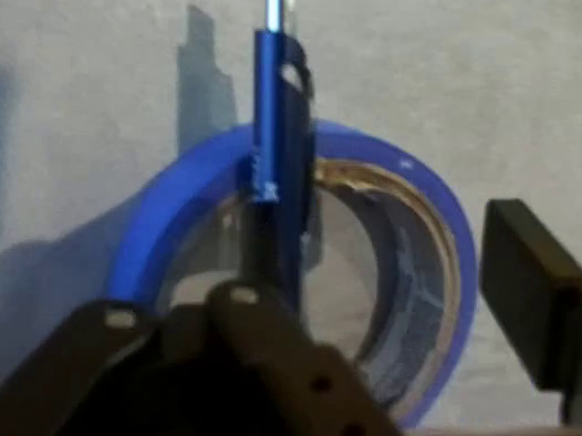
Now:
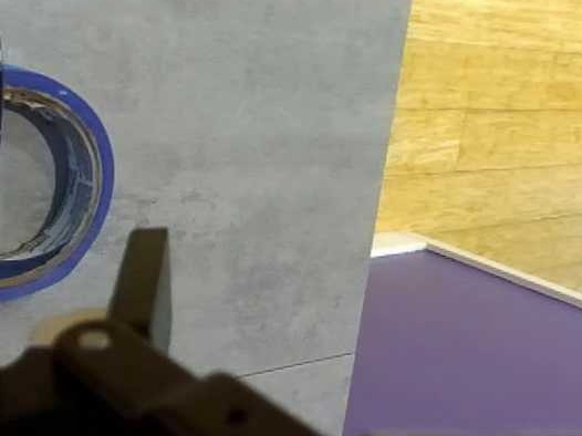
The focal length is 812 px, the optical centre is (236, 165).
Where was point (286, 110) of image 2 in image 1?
out of view
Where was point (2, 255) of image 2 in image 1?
hidden
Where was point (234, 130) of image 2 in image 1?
out of view
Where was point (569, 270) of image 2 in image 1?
out of view
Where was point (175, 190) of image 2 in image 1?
hidden
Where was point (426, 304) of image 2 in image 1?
out of view
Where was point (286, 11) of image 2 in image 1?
out of view
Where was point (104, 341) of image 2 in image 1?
on the gripper
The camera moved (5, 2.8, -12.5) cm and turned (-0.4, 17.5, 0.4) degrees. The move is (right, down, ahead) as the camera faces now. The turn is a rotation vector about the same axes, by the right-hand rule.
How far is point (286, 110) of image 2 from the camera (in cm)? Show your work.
Same point in image 1: out of view, so can't triangulate
Estimated depth ≈ 43.3 cm
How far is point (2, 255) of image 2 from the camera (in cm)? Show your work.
Same point in image 1: hidden, so can't triangulate
Estimated depth ≈ 35.0 cm
